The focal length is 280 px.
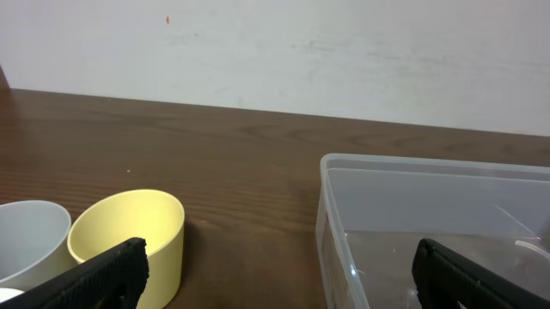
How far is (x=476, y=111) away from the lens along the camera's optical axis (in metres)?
0.597

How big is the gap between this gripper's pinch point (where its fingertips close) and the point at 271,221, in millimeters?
244

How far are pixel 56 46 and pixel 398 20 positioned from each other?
662 millimetres

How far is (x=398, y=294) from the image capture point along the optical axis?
0.267 m

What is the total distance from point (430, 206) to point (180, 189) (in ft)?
1.011

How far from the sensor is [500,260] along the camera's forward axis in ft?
1.028

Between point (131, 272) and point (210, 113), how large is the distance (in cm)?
51.1

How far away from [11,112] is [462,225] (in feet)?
2.466

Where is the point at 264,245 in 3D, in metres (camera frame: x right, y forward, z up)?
(-0.015, 0.303, -0.099)

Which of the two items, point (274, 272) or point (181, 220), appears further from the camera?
point (274, 272)

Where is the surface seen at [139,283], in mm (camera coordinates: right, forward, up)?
(-47, 93, -44)

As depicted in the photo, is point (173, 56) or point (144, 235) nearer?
point (144, 235)

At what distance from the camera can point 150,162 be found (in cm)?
41.5

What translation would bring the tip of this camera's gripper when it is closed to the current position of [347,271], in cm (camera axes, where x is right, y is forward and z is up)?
(4.5, 7.9, -3.9)

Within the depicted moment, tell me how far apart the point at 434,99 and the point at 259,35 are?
383 millimetres

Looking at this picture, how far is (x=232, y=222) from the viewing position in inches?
12.94

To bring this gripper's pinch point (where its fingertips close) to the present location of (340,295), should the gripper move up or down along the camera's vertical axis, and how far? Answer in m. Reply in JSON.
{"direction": "down", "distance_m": 0.064}

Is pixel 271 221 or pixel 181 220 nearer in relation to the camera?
pixel 181 220

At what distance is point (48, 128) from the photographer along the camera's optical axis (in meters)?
0.472

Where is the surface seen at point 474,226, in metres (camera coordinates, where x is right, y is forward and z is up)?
(0.241, 0.338, -0.087)

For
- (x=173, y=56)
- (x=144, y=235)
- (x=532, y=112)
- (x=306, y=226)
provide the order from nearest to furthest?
(x=144, y=235), (x=306, y=226), (x=173, y=56), (x=532, y=112)

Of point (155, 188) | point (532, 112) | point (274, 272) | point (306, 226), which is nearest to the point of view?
point (274, 272)

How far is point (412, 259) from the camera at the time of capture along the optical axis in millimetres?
304

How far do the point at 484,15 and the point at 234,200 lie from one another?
55.0 cm

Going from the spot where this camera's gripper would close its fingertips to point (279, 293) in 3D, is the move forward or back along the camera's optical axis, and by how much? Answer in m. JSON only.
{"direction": "forward", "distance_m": 0.163}

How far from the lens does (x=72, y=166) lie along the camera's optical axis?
15.26 inches

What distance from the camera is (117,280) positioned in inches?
3.23
